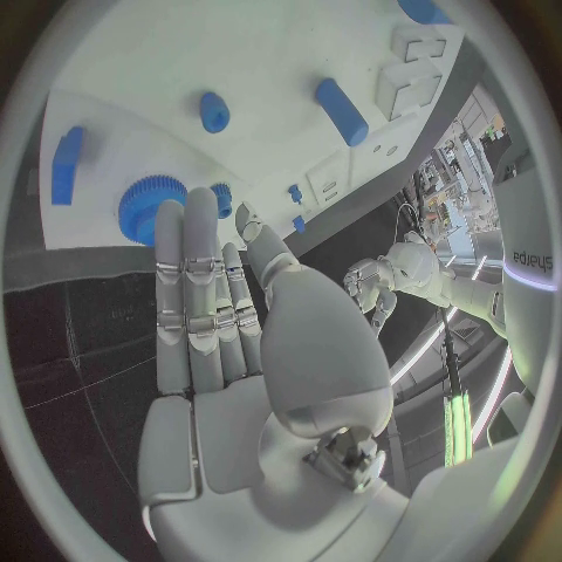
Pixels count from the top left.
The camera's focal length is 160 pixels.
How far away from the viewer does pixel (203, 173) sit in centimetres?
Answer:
~11 cm
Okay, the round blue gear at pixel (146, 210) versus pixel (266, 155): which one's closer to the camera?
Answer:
the round blue gear at pixel (146, 210)
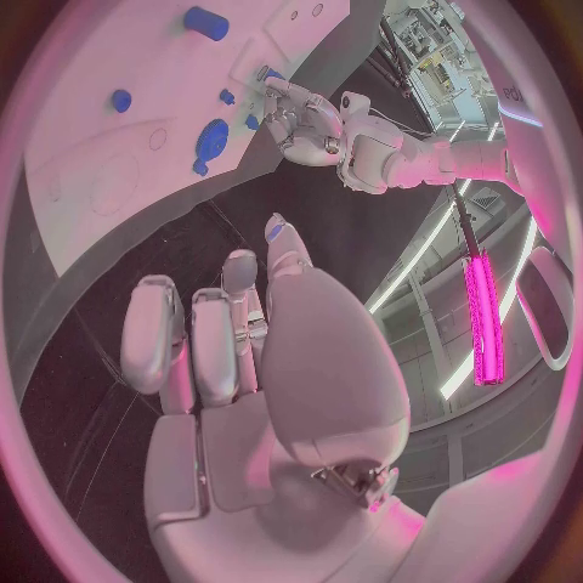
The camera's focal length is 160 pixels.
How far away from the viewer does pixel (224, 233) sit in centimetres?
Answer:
~78 cm
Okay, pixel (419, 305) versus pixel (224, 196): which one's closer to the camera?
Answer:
pixel (224, 196)
